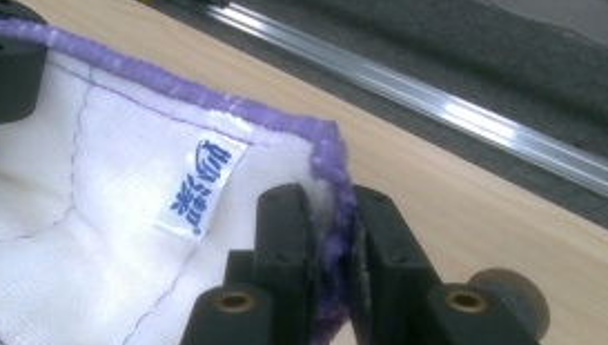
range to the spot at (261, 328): 6.1 cm
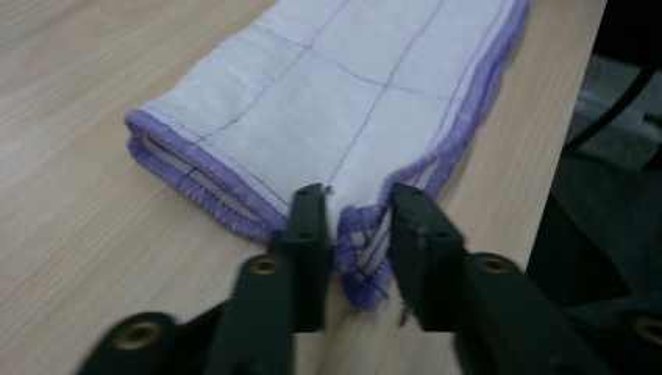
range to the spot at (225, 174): 12.5 cm
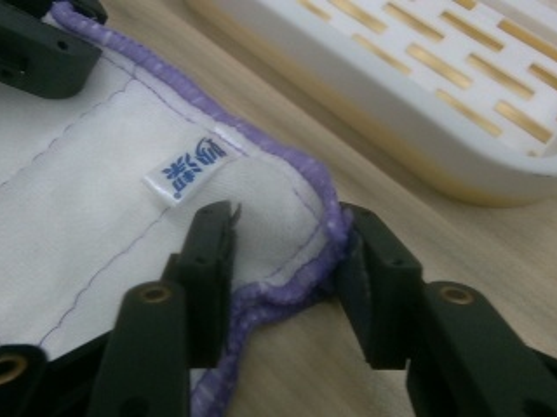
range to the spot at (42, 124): 9.8 cm
